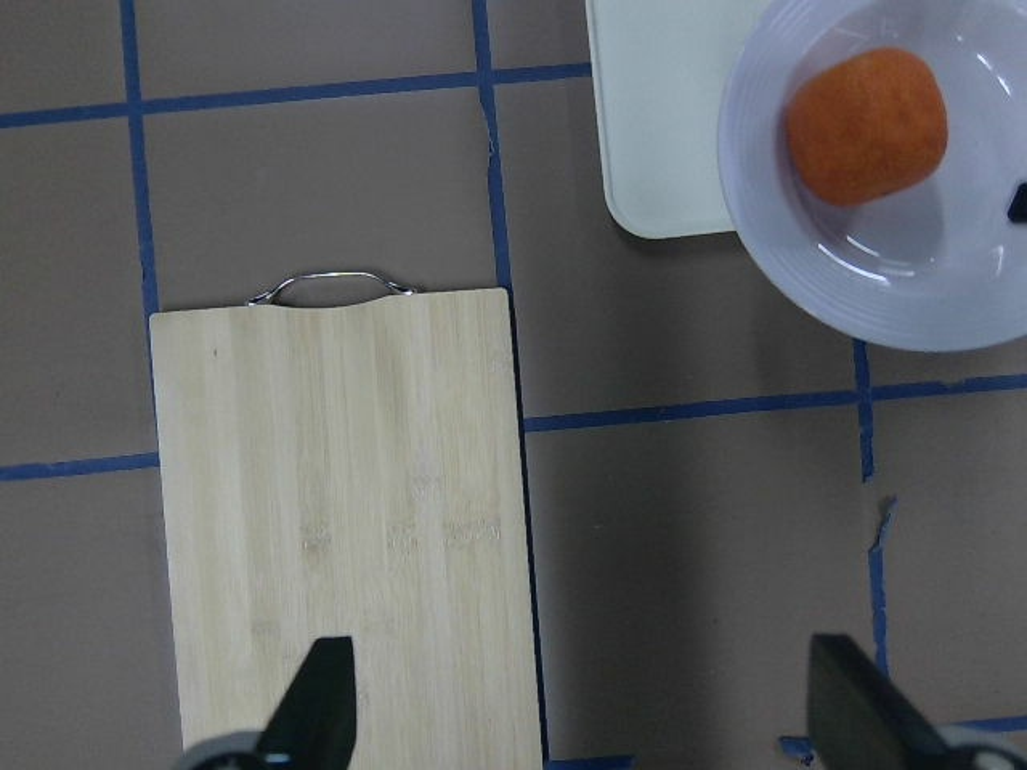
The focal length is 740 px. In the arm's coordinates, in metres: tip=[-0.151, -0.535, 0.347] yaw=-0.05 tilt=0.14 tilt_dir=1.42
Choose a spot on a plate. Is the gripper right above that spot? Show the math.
Plate: pixel (918, 268)
Where the gripper would land: (533, 484)
Offset right in the image ≈ 0.206 m
Offset up in the image ≈ 0.124 m
Image right, in the arm's axes = (cos(yaw), sin(yaw)) = (cos(-0.05), sin(-0.05)) = (0.999, -0.050)
Image up, in the arm's axes = (-sin(yaw), cos(yaw)) = (0.050, 0.999)
Move = offset right · image right + offset up · image up = 0.206 · (0.999, -0.050) + 0.124 · (0.050, 0.999) = (0.212, 0.114) m
Target = tip + move = (-0.151, -0.535) + (0.212, 0.114) = (0.061, -0.421) m
Length of the move = √(0.212² + 0.114²) = 0.241 m
Lined up (within 0.02 m)? 0.241 ≥ 0.02, so no
